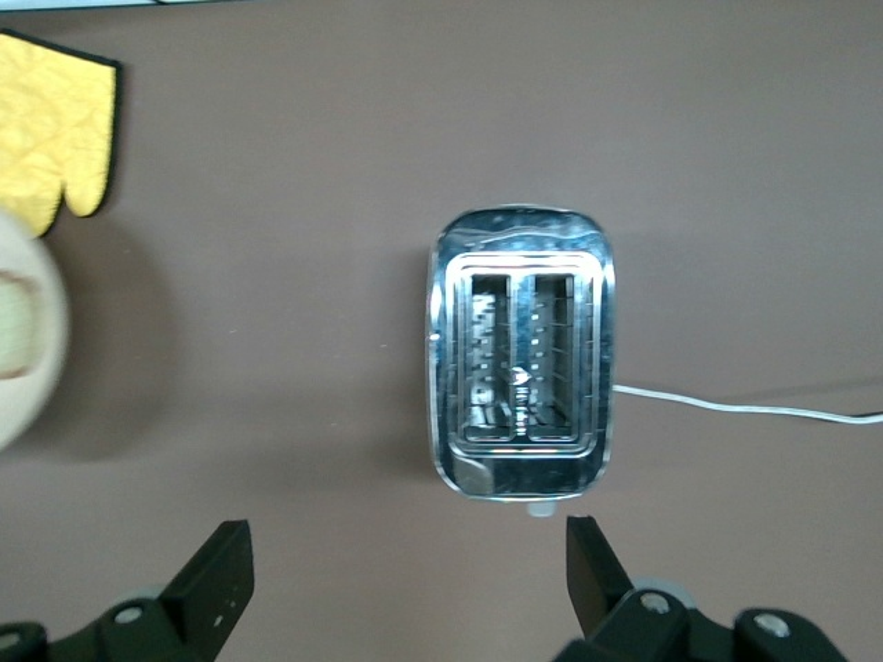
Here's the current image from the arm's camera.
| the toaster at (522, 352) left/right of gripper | Right |
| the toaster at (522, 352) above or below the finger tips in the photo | Above |
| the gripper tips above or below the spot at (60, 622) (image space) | Above |
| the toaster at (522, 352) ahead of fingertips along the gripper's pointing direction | 0.28 m |
